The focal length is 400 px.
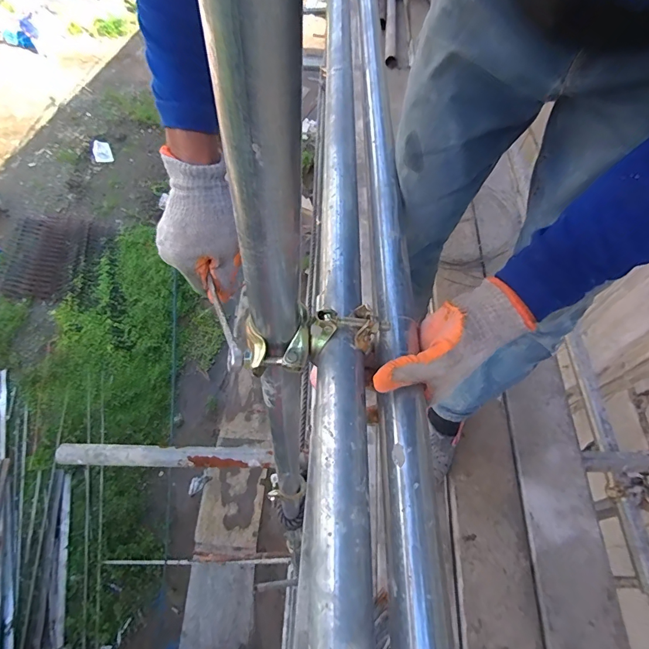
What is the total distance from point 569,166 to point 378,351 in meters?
0.314

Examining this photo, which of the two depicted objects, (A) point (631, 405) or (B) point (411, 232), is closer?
(B) point (411, 232)

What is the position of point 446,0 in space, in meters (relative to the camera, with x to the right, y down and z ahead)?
(0.132, -0.350, 0.427)

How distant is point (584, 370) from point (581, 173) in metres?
0.869

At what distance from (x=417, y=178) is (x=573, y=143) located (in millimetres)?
178

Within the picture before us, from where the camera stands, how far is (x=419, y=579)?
30.0 centimetres

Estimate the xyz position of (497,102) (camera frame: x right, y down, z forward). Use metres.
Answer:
(0.199, -0.256, 0.455)

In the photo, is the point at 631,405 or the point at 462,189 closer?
the point at 462,189

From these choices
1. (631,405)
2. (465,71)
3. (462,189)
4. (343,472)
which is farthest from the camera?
(631,405)

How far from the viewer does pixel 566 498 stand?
843mm

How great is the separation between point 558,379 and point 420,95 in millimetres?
819

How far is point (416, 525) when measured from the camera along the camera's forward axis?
320mm

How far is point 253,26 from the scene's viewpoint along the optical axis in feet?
0.560

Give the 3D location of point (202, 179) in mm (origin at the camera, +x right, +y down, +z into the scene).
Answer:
(-124, -147, 400)

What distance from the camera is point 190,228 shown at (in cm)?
41.1

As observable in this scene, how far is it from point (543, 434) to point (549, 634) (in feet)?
1.267

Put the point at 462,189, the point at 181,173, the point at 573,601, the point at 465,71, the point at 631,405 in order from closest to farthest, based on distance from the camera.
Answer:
the point at 181,173, the point at 465,71, the point at 462,189, the point at 573,601, the point at 631,405

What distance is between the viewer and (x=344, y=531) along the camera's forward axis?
0.954 feet

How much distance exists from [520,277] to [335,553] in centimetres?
28.4

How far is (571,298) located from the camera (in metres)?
0.350

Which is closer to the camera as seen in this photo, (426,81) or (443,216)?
(426,81)

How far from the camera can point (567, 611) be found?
2.439 ft

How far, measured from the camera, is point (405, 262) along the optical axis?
1.541 feet
